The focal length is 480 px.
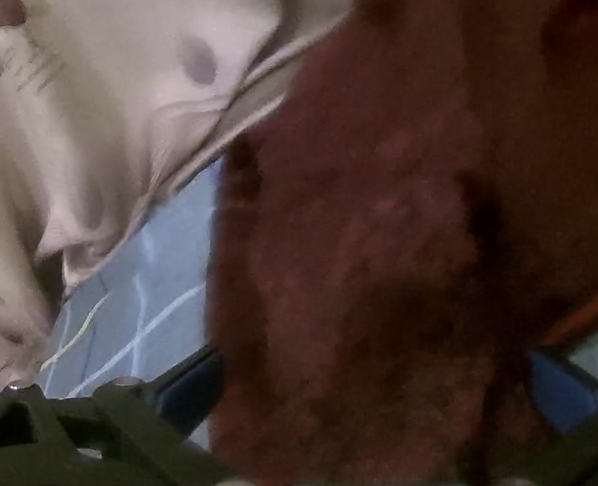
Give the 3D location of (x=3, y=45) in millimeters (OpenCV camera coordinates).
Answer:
(-355, -222, 446)

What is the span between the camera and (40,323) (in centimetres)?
66.1

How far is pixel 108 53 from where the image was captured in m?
0.596

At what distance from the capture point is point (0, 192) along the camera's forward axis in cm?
62.9

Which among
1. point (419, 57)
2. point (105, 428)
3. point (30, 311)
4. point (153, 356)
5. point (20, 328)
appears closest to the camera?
point (105, 428)

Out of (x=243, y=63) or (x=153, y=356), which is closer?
(x=153, y=356)

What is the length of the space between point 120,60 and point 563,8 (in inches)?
22.94

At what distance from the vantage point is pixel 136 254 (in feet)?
1.754

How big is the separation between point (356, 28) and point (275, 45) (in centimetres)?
24.1

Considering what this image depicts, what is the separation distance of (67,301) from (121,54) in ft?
1.170

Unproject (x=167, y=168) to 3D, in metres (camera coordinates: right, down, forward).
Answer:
(-0.173, -0.095, 0.602)

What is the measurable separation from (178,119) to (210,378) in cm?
54.9

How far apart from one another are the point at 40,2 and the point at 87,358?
1.464ft

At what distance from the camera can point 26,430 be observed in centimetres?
8.3

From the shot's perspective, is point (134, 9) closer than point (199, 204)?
No

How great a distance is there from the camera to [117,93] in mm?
618

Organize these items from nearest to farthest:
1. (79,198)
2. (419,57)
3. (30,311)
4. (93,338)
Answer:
(419,57)
(93,338)
(79,198)
(30,311)

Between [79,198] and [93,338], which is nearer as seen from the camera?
[93,338]

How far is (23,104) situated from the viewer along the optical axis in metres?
0.491

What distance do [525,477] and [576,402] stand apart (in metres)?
0.042

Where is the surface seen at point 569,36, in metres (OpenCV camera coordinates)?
(0.129, -0.103, 0.192)

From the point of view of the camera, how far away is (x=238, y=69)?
0.594 m

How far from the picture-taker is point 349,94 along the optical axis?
0.317 m
